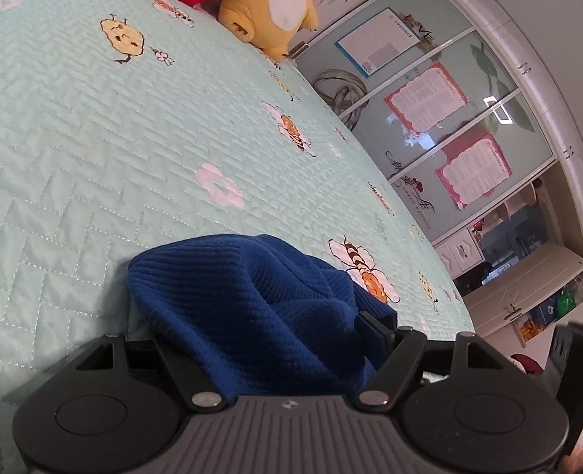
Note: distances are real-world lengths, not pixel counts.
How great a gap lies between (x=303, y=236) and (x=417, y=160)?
7.172ft

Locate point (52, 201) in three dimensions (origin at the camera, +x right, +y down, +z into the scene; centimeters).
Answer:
(-12.0, -1.9, 10.5)

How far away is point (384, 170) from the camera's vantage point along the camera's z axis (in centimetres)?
226.9

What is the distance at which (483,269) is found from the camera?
13.535 ft

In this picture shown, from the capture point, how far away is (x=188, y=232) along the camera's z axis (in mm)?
176

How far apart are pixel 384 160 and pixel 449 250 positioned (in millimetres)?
992

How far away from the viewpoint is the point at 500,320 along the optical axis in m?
2.191

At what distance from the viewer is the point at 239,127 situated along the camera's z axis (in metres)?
0.336

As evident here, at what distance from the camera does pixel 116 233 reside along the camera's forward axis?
0.430 ft

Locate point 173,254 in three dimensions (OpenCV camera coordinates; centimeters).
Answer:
(-5.0, 0.7, 11.4)

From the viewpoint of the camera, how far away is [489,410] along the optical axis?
4.8cm

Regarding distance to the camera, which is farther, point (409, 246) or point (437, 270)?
point (437, 270)

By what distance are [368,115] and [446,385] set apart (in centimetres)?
240.1

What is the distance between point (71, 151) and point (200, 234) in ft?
0.342

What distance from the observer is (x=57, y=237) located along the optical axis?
10.0cm

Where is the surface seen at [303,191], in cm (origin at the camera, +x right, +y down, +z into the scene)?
(1.6, -6.2, 38.4)

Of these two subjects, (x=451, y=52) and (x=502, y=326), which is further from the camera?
(x=502, y=326)

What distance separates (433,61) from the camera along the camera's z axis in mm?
1784

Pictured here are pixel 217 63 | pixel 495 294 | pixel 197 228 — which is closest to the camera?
pixel 197 228

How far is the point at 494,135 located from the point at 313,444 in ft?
8.569

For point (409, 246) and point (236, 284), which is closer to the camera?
point (236, 284)

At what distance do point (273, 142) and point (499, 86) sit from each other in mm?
2458

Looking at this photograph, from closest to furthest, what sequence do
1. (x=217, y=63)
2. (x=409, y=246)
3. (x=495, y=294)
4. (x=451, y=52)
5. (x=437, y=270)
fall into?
1. (x=217, y=63)
2. (x=409, y=246)
3. (x=437, y=270)
4. (x=451, y=52)
5. (x=495, y=294)
